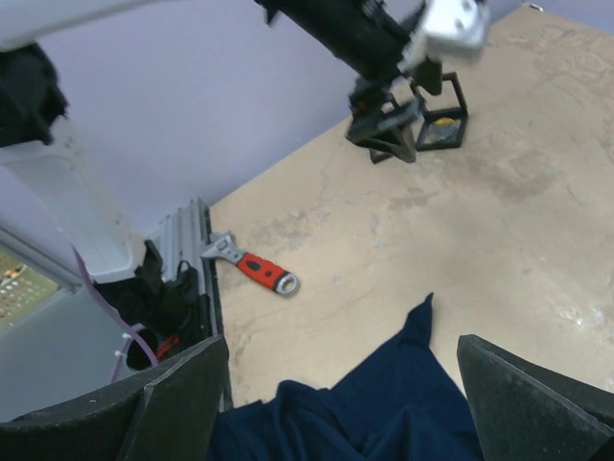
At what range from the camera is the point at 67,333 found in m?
0.794

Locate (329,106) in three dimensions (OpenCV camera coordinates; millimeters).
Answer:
(45, -237, 799)

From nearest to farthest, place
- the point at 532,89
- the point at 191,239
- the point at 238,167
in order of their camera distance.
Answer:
the point at 532,89 → the point at 191,239 → the point at 238,167

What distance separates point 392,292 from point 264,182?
1.281 feet

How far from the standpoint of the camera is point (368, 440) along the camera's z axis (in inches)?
14.81

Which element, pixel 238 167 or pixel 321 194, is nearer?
pixel 321 194

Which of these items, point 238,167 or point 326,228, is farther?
point 238,167

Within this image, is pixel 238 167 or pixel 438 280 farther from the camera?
pixel 238 167

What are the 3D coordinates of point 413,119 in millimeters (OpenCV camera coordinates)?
(94, -98, 362)

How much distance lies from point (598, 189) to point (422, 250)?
0.679ft

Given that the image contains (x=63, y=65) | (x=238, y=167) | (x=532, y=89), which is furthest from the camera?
(x=238, y=167)

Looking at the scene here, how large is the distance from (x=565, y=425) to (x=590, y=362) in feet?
1.122

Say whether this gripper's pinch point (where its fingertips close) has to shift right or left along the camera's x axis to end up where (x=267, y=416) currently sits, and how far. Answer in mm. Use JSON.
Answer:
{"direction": "left", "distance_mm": 55}

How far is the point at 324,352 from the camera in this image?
488 millimetres

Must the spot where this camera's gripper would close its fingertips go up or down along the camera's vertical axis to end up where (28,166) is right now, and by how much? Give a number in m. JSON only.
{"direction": "up", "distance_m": 0.098}

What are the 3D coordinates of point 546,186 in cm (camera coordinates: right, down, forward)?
(28.4, -5.2, 46.7)

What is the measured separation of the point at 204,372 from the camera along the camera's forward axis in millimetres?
123

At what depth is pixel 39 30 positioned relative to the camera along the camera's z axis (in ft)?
1.124

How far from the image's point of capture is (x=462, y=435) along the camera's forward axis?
34.8 cm

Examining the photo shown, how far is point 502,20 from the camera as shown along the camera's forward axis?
0.731 m

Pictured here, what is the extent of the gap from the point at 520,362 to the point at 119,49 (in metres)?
0.743

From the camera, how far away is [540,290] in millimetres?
397

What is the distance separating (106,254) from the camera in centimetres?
51.5

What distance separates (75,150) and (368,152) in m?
0.418

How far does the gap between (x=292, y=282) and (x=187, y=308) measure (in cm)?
17.1

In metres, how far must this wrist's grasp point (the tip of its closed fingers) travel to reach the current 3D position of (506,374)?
0.060

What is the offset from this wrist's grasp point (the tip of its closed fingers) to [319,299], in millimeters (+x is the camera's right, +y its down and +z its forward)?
(5, 52, 399)
